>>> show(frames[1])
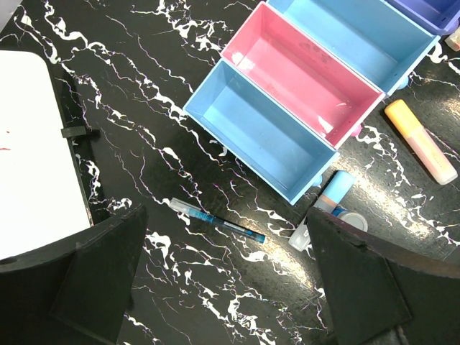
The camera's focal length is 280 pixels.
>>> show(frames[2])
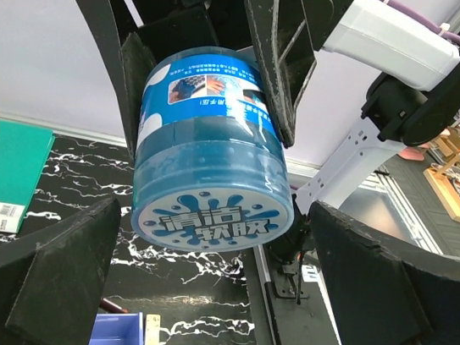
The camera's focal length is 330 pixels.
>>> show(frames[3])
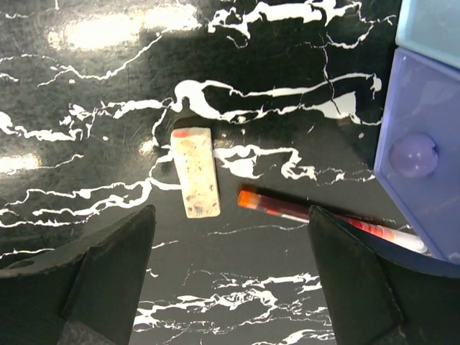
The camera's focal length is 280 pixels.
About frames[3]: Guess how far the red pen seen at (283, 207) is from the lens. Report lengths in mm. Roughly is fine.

About 177 mm.

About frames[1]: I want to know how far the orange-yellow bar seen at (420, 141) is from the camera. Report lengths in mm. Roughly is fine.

About 336 mm.

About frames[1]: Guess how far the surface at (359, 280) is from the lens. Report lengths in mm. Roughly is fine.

About 91 mm.

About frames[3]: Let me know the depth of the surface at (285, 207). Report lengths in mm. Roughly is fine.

About 177 mm.

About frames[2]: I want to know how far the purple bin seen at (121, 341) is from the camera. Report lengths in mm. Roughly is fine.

About 456 mm.

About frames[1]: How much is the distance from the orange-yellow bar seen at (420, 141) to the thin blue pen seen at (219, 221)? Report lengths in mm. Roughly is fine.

About 272 mm.

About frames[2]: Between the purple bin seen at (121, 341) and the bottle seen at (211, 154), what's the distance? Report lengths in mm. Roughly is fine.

About 445 mm.

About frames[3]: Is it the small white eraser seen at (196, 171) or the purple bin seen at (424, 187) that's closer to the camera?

The purple bin.

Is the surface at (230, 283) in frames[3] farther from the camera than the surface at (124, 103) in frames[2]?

Yep.

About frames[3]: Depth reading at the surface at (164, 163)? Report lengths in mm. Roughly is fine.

About 162 mm.

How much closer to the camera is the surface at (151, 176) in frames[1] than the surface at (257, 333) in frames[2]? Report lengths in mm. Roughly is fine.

145 mm.

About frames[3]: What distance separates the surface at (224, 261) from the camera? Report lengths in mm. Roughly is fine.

About 214 mm.

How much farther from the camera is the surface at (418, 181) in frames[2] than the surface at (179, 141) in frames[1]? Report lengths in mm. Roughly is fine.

2619 mm.

